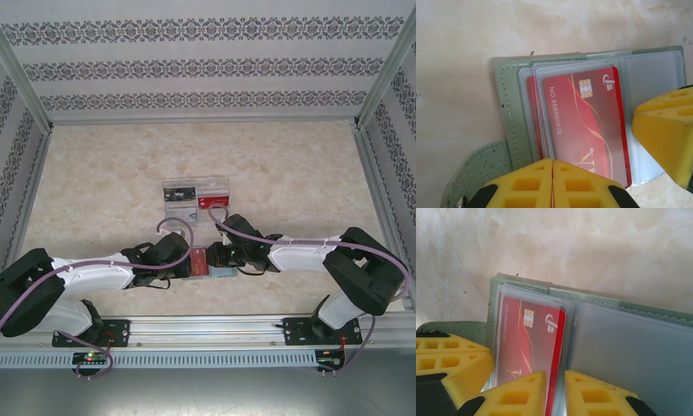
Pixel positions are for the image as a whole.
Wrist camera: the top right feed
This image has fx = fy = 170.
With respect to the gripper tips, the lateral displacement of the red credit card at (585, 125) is 2 cm right.
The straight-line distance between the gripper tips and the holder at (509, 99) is 4 cm.
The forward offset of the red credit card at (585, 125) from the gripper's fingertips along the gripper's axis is 2 cm.
